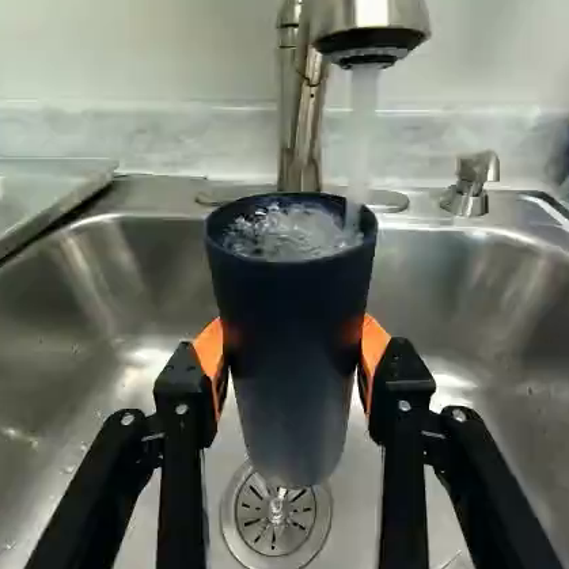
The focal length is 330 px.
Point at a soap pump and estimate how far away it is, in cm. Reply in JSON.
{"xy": [469, 186], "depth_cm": 35.6}
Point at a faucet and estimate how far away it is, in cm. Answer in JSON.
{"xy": [365, 4], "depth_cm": 12.7}
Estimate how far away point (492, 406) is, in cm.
37.2
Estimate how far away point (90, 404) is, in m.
0.380
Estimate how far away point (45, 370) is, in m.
0.342
